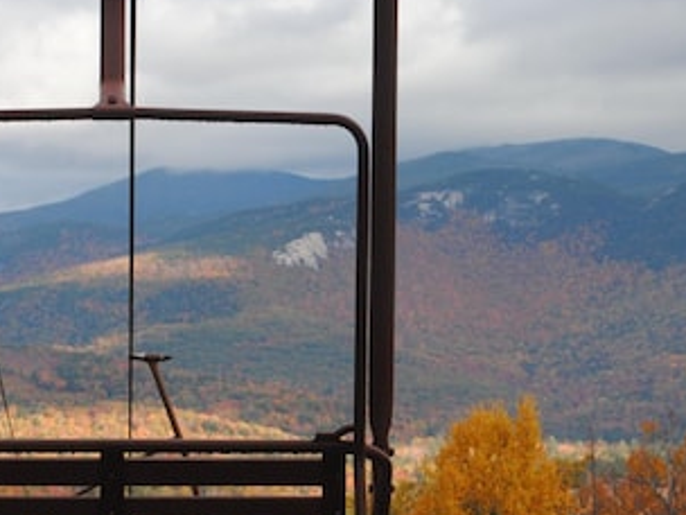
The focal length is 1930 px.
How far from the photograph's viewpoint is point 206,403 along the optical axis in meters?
74.7

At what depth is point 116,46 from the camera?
179 inches

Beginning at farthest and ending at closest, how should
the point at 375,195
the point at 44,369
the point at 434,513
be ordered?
1. the point at 44,369
2. the point at 434,513
3. the point at 375,195

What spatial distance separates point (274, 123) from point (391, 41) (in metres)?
0.31

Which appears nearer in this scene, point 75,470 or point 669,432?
point 75,470

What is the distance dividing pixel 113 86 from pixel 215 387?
7224 centimetres

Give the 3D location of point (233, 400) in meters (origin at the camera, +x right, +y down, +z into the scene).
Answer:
(-4.22, 5.53, 74.83)

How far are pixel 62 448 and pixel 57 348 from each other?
7156cm

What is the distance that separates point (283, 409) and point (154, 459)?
230ft

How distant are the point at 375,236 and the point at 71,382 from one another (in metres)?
66.4

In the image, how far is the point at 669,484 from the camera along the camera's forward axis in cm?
5716

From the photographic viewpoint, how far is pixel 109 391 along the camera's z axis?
72.7m

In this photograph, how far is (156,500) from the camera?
4528mm

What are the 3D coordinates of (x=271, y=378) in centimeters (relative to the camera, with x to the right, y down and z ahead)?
(-283, 482, 7733)

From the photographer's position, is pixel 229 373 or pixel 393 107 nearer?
pixel 393 107

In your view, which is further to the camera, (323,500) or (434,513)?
(434,513)

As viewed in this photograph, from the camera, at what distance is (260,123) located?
13.7ft

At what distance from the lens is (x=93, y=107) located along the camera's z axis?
169 inches

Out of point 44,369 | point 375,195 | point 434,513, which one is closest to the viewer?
point 375,195

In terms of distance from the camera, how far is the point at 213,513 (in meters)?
4.57

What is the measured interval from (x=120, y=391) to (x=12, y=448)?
2781 inches

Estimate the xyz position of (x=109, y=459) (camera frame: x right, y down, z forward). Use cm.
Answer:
(-53, 46, 443)

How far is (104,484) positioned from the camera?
4.44m
